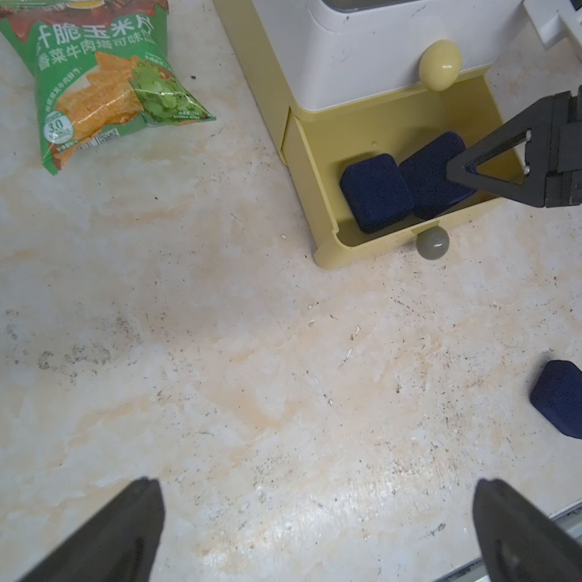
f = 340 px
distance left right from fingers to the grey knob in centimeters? right 10.8 cm
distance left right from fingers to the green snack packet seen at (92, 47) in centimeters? left 15.2 cm
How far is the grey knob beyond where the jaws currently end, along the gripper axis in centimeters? about 21.8 cm
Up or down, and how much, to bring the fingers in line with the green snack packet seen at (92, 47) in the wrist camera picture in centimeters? up 12.8 cm
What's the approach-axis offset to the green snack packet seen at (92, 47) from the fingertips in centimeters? about 22.6 cm
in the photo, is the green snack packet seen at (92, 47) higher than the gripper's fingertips yes
